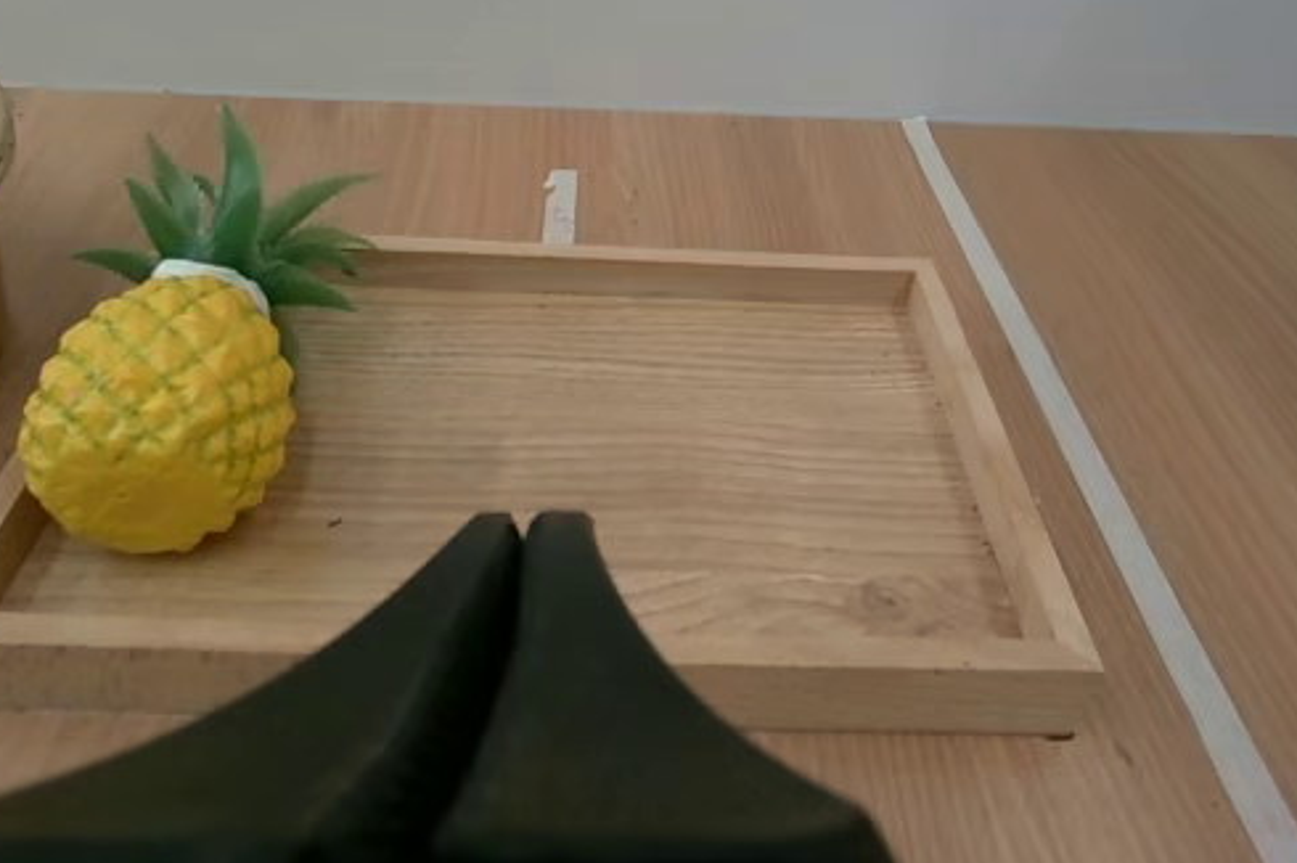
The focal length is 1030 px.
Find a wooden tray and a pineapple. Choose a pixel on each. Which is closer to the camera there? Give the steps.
Wooden tray: at (776, 435), depth ≈ 29.8 cm
Pineapple: at (157, 408), depth ≈ 22.0 cm
Comparison: 22.0 < 29.8
Closer to the camera: pineapple
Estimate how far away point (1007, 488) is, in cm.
26.6
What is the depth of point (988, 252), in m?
0.40
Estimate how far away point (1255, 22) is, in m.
0.46
